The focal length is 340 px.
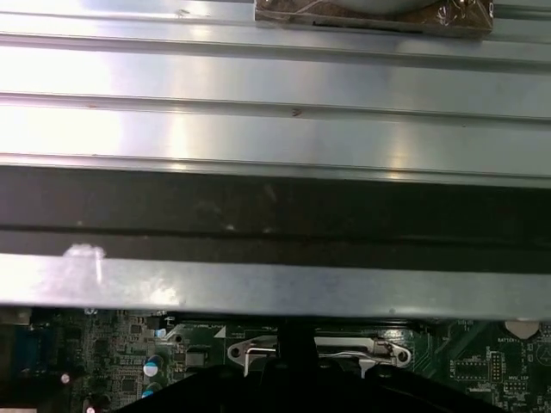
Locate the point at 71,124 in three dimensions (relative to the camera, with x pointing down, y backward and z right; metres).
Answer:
(-0.056, -0.222, -0.132)

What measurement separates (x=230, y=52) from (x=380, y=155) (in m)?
0.121

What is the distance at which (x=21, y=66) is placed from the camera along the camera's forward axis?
22.2cm

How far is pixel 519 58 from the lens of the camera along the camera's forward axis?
233 mm

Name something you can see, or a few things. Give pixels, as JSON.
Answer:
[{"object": "case wall", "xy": [275, 231]}]

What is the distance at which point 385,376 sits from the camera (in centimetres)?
10.5

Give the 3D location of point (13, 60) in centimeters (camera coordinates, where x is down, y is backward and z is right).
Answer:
(-9.8, -22.2, -17.1)

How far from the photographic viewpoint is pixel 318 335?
18.9 cm

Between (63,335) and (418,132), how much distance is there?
0.251m

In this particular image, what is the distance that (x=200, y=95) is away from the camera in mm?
226

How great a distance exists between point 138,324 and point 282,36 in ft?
0.664

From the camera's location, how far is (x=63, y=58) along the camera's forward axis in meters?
0.224

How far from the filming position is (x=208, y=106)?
22.7 cm

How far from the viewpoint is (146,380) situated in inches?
7.34

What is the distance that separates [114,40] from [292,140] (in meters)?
0.136
